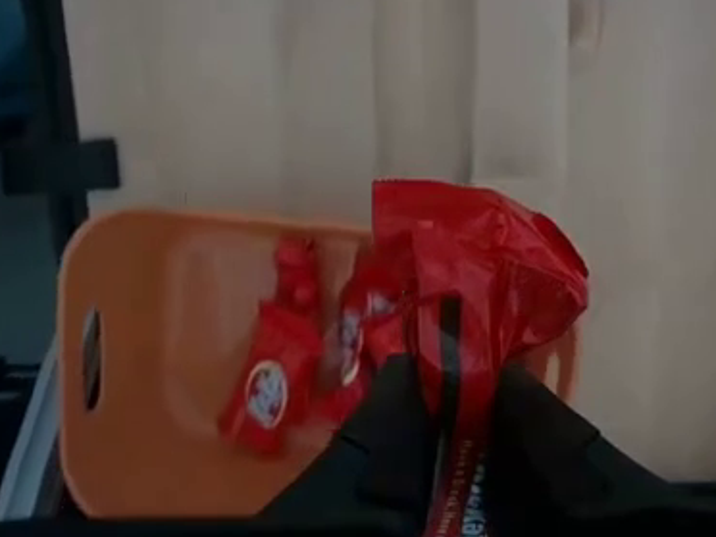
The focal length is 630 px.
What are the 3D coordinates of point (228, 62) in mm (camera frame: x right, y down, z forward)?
(-63, -100, 306)

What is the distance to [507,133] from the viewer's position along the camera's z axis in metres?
0.297

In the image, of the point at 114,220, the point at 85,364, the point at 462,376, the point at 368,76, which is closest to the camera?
the point at 462,376

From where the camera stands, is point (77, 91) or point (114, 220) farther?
point (77, 91)

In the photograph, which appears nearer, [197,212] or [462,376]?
[462,376]

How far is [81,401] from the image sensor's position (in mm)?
271

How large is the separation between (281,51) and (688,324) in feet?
0.791

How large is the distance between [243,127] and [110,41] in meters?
0.077

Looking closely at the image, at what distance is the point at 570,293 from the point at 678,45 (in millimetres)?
246

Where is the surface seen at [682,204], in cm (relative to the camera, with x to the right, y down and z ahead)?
(15.6, -3.1, 29.5)

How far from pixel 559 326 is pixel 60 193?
11.65 inches

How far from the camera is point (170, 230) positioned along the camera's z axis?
301mm

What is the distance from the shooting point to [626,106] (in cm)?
28.9

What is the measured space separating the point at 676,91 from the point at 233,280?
0.763ft

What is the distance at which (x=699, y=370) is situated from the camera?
1.012 feet

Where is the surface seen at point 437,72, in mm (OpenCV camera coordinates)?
(38, -93, 296)

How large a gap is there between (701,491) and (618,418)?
0.188 ft

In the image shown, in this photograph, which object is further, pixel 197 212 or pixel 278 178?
pixel 278 178

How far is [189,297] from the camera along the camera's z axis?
0.324 m

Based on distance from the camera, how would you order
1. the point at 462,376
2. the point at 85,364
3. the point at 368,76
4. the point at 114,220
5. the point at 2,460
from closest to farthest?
the point at 462,376, the point at 114,220, the point at 85,364, the point at 368,76, the point at 2,460

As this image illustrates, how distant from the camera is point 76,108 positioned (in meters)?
0.319

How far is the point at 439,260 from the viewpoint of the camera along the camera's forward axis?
0.090m

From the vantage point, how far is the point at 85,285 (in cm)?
26.2
